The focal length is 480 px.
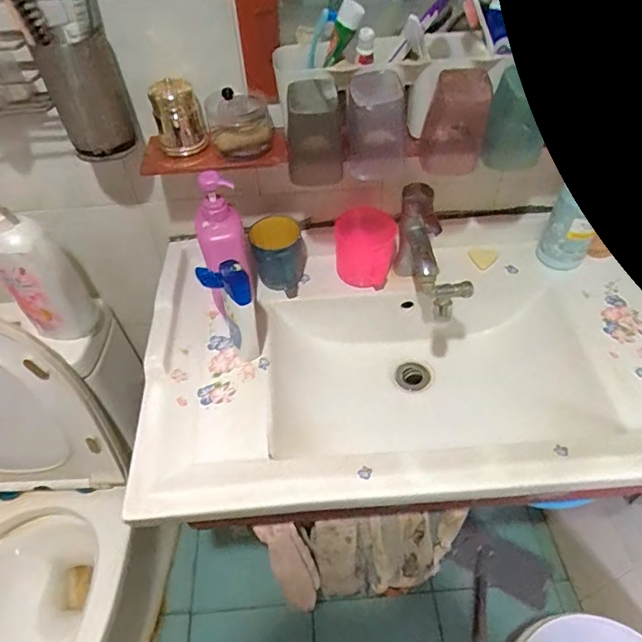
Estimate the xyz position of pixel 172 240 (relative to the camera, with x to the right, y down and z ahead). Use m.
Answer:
(-0.258, -0.140, 0.836)

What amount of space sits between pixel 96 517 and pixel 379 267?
749mm

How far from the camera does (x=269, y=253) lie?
2.413ft

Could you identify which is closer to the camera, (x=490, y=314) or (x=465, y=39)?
(x=465, y=39)

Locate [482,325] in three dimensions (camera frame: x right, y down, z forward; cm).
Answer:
(28.3, 0.8, 84.2)

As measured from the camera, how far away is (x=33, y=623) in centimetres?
93.7

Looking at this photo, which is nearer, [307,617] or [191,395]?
[191,395]

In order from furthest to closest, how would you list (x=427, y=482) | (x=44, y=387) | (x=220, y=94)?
(x=44, y=387)
(x=220, y=94)
(x=427, y=482)

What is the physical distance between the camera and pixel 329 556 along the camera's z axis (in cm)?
80.8

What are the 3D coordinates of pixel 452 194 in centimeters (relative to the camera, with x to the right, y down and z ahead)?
(22.1, -21.3, 81.2)

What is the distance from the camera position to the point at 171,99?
0.607 metres

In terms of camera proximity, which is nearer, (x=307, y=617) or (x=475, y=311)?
(x=475, y=311)

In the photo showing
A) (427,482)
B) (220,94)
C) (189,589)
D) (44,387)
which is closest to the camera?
(427,482)

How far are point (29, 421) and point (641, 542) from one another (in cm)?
111.3

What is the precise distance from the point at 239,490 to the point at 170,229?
47.1 cm

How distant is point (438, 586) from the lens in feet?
3.874

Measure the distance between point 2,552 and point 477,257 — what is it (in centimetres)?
104.3

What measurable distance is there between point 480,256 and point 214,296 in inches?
17.81

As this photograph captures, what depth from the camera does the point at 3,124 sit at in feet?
2.073

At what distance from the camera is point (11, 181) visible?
2.417 ft

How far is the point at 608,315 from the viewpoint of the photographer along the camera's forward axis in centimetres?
74.3

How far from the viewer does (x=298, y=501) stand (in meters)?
0.556

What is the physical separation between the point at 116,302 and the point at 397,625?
0.924 m
